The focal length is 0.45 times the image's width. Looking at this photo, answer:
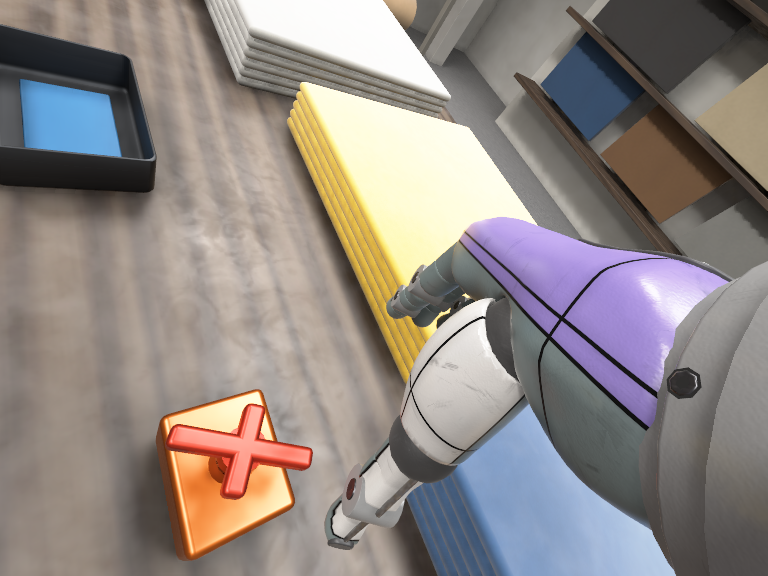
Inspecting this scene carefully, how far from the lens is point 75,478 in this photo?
0.851 ft

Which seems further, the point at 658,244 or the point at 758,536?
the point at 658,244

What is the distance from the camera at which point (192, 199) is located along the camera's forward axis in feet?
1.431

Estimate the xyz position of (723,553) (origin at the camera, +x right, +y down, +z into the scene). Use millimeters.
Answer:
(34, 27, 37)

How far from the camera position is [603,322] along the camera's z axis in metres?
0.061

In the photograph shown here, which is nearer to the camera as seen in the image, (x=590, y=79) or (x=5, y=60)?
(x=5, y=60)

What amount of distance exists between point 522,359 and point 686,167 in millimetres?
3237

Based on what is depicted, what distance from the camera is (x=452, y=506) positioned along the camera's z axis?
31.9cm

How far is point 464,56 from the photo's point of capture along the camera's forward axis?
4531 millimetres

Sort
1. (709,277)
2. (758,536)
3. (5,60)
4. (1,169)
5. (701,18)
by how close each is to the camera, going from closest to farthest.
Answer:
(758,536)
(709,277)
(1,169)
(5,60)
(701,18)

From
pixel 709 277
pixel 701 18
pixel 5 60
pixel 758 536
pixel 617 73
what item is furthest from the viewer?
pixel 617 73

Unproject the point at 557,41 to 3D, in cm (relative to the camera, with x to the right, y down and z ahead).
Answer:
(180.3, -256.1, 375.5)

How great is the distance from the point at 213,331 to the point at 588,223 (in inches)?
136.08

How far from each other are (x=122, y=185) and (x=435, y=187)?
42.0cm

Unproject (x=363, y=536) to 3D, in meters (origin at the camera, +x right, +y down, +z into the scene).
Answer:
(-0.019, 0.230, 0.334)

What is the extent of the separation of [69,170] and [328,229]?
287mm

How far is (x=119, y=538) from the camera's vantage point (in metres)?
0.254

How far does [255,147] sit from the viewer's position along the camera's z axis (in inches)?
21.35

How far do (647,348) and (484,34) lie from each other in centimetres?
544.2

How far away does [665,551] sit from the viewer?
0.170ft

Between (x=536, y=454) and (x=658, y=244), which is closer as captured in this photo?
(x=536, y=454)

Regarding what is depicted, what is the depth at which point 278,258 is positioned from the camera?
17.88 inches

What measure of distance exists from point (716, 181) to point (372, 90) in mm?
2743
